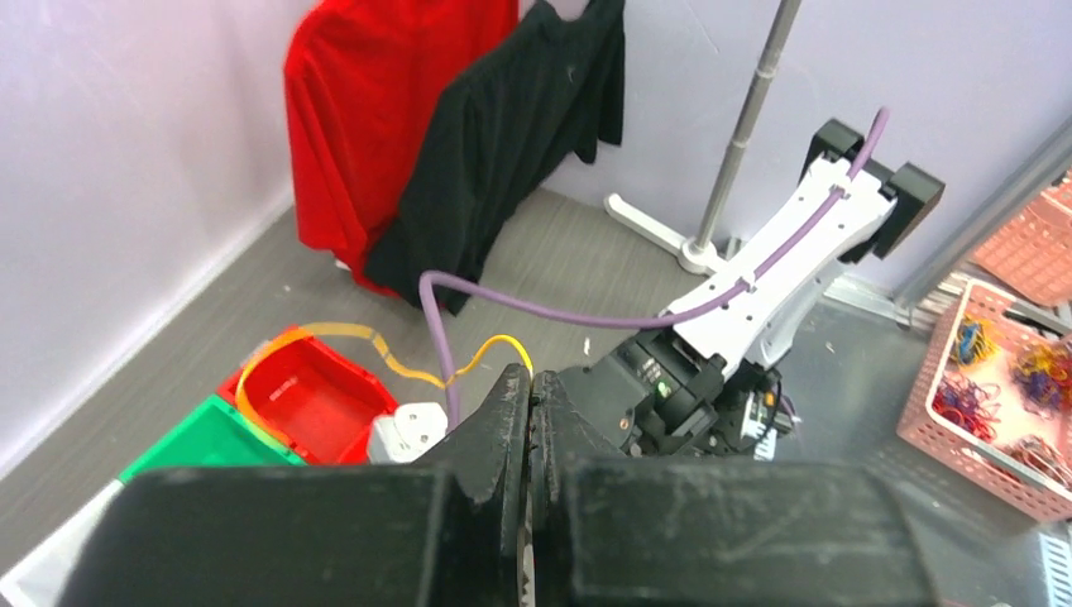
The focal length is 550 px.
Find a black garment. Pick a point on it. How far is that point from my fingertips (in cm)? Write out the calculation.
Where the fingertips would meet: pixel (526, 372), depth ~ 14.9 cm
Black garment: pixel (526, 110), depth ~ 62.1 cm
Ahead = object depth - fingertip depth = 62.1 - 14.9 = 47.2 cm
Right of the fingertips ~ -0.8 cm
Down from the fingertips ~ -24.1 cm
Straight-line distance = sqrt(ahead**2 + right**2 + down**2) = sqrt(47.2**2 + (-0.8)**2 + (-24.1)**2) = 53.0 cm
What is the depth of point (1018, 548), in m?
0.679
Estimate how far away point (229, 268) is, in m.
0.836
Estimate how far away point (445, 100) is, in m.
0.484
